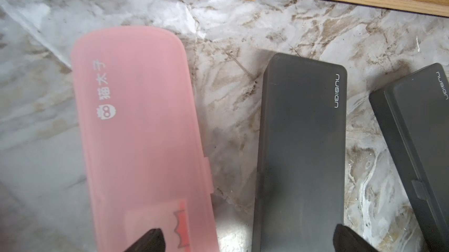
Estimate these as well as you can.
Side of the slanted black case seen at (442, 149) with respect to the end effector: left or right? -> right
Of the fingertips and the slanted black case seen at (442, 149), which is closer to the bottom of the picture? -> the fingertips
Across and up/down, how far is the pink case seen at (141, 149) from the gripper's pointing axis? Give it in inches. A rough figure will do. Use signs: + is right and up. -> [-3, 1]
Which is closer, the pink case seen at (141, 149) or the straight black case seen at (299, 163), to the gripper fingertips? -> straight black case
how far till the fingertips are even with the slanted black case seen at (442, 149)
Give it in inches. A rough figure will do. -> 3
